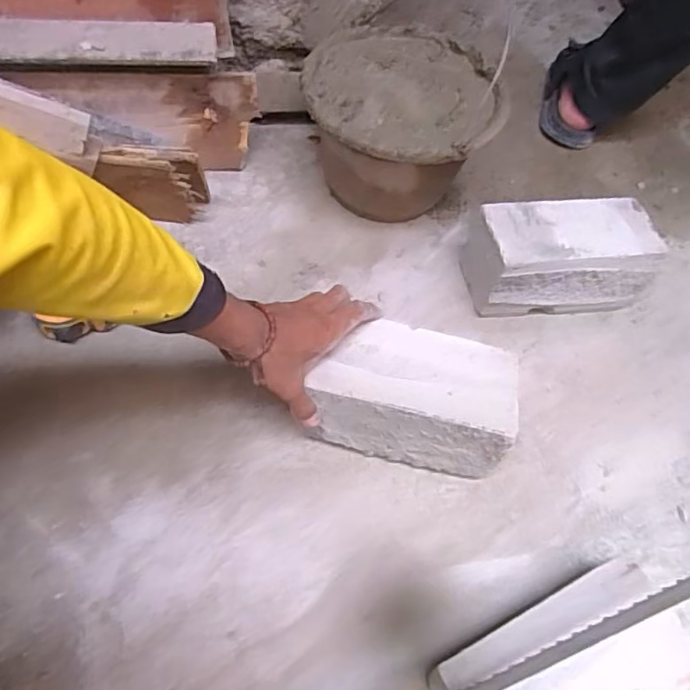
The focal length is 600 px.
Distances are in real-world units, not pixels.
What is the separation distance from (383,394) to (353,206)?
12.42 inches

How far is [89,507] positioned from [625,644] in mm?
468

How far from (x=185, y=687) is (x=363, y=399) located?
0.273 metres

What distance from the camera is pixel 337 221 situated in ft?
2.567

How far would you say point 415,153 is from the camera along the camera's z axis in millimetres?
640

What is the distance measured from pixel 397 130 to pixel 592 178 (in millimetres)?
388

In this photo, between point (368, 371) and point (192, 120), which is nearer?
point (368, 371)

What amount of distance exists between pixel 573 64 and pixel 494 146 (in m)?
0.209

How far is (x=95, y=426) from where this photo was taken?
59.1 cm

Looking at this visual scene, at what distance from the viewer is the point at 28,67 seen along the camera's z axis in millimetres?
664

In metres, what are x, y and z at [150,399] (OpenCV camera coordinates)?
(-0.204, 0.055, 0.617)

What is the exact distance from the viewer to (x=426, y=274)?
2.470ft

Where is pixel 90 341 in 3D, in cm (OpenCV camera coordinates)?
(-28.4, -0.6, 64.5)

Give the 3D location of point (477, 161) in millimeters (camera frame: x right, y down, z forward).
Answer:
(189, -269, 864)

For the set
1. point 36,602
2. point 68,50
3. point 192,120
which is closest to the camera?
point 36,602

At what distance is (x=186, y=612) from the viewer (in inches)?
20.48

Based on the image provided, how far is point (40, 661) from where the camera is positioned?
1.599ft

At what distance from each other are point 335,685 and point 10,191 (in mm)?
448

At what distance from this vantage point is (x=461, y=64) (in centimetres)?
74.1

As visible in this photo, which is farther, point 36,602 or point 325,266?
point 325,266

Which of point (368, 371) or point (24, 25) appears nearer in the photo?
point (368, 371)

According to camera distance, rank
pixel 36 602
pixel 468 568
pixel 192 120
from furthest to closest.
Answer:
pixel 192 120 > pixel 468 568 > pixel 36 602

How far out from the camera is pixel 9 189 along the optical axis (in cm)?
27.0
